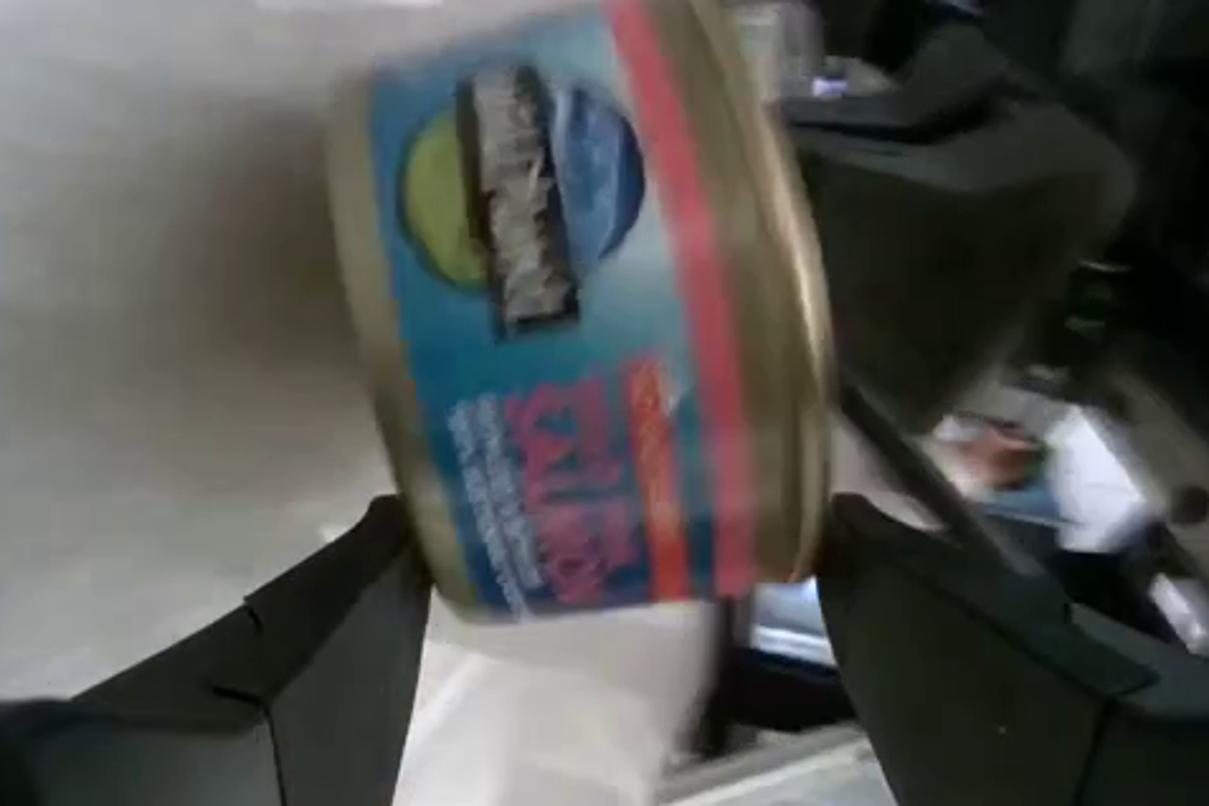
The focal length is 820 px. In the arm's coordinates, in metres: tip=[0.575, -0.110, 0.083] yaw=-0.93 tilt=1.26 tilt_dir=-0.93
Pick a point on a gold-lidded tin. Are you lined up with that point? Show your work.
Gold-lidded tin: pixel (579, 247)
Where the gripper would land if lowered vertically: (300, 491)
Gap right in the image ≈ -0.018 m, ignoring height (the point only appears right of the landing spot because of the viewpoint)
Gap up in the image ≈ 0.042 m
Image right, in the arm's axes = (cos(yaw), sin(yaw)) = (cos(-0.93), sin(-0.93)) = (0.598, -0.802)
Image up, in the arm's axes = (-sin(yaw), cos(yaw)) = (0.802, 0.598)
Move = gap right · image right + gap up · image up = -0.018 · (0.598, -0.802) + 0.042 · (0.802, 0.598) = (0.023, 0.040) m
Goal = tip + move = (0.575, -0.110) + (0.023, 0.040) = (0.598, -0.070) m
Distance to move = √(0.023² + 0.040²) = 0.046 m
Lined up (within 0.02 m)? 0.046 ≥ 0.02, so no
